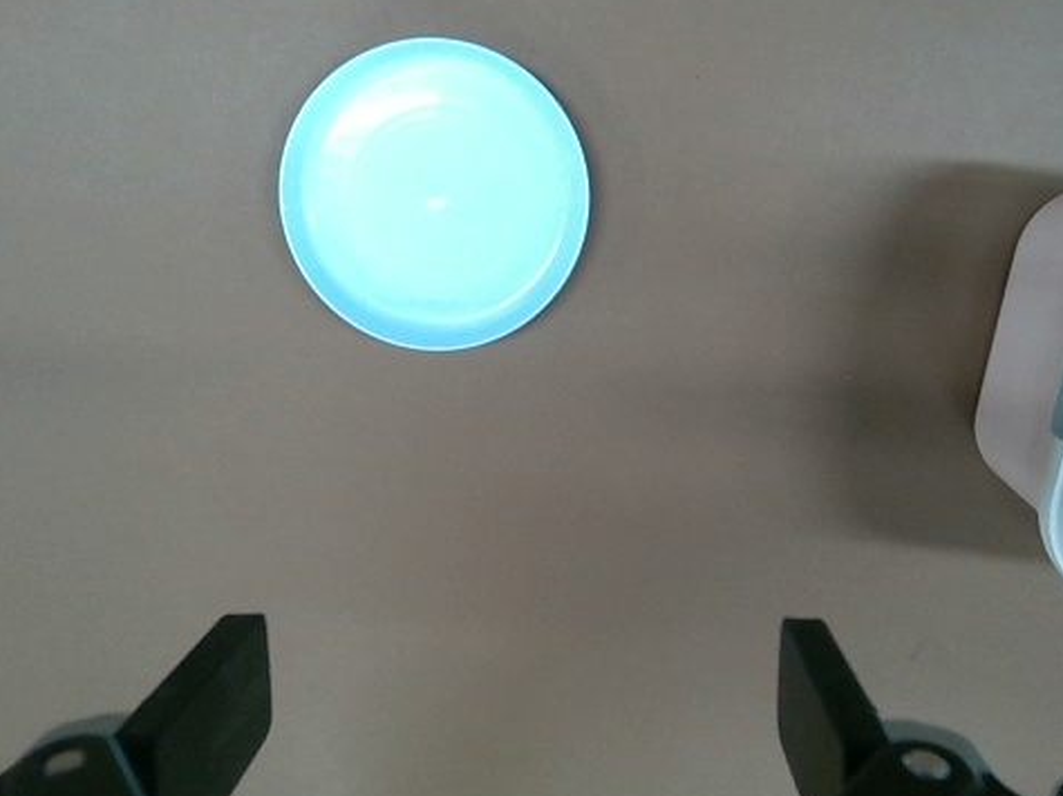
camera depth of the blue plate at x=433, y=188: 52.9 centimeters
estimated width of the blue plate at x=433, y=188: 18.5 centimeters
